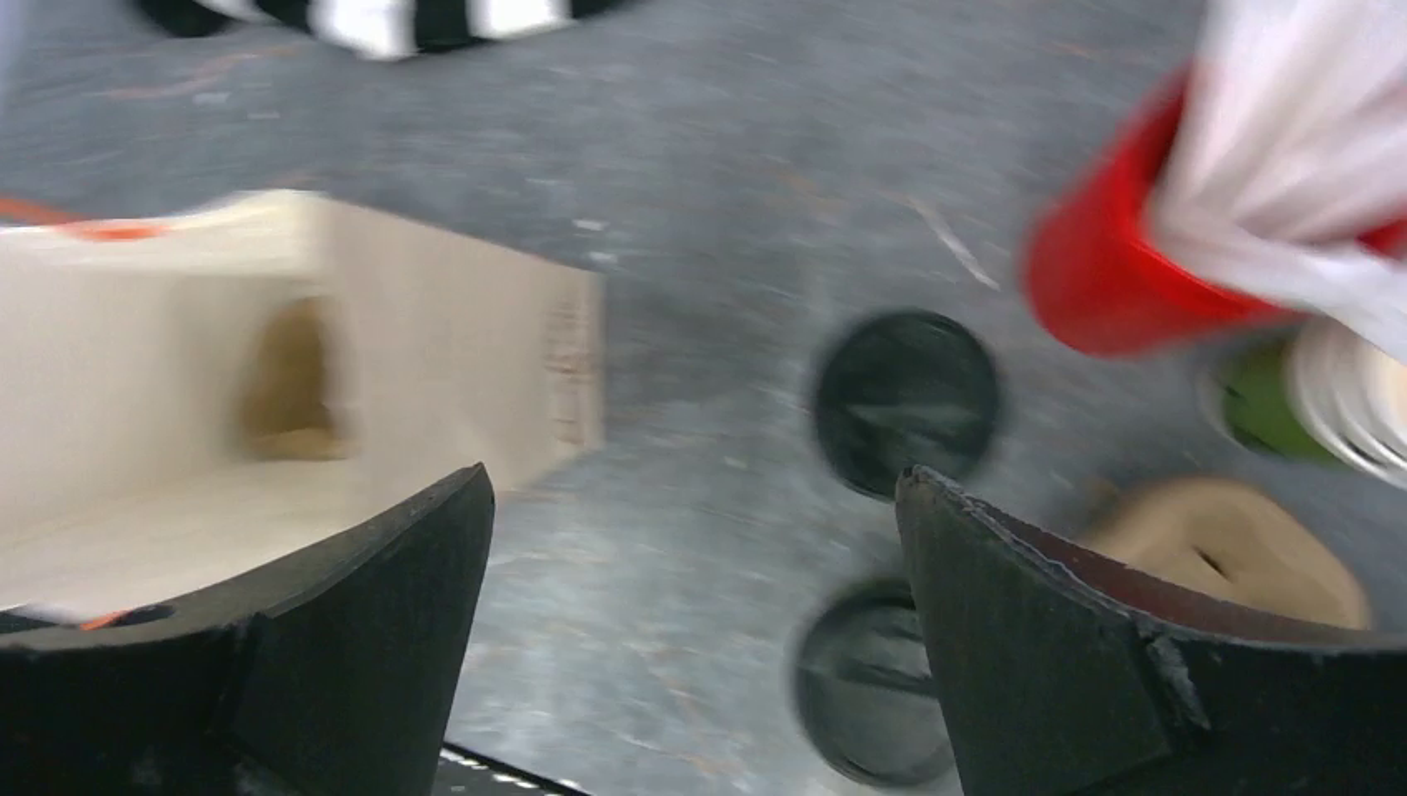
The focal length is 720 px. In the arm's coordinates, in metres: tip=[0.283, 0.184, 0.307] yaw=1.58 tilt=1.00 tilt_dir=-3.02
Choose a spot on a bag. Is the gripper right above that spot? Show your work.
Bag: at (1286, 165)
Where the gripper would land: (778, 477)
Gap right in the image ≈ 0.213 m
Gap up in the image ≈ 0.125 m
Image right, in the arm's axes = (cos(yaw), sin(yaw)) = (cos(1.58), sin(1.58)) = (-0.009, 1.000)
Image up, in the arm's axes = (-sin(yaw), cos(yaw)) = (-1.000, -0.009)
Move = gap right * image right + gap up * image up = 0.213 * (-0.009, 1.000) + 0.125 * (-1.000, -0.009) = (-0.127, 0.212) m
New position = tip + move = (0.283, 0.184) + (-0.127, 0.212) = (0.156, 0.396) m
Distance to move = sqrt((-0.127)^2 + 0.212^2) = 0.247 m
Lined up (within 0.02 m)? 0.247 >= 0.02, so no
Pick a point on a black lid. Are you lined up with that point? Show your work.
Black lid: at (906, 390)
Where the gripper would land: (778, 477)
Gap right in the image ≈ 0.064 m
Gap up in the image ≈ 0.039 m
Image right, in the arm's axes = (cos(yaw), sin(yaw)) = (cos(1.58), sin(1.58)) = (-0.009, 1.000)
Image up, in the arm's axes = (-sin(yaw), cos(yaw)) = (-1.000, -0.009)
Move = gap right * image right + gap up * image up = 0.064 * (-0.009, 1.000) + 0.039 * (-1.000, -0.009) = (-0.040, 0.064) m
New position = tip + move = (0.283, 0.184) + (-0.040, 0.064) = (0.243, 0.248) m
Distance to move = sqrt((-0.040)^2 + 0.064^2) = 0.075 m
Lined up (within 0.02 m)? 0.075 >= 0.02, so no
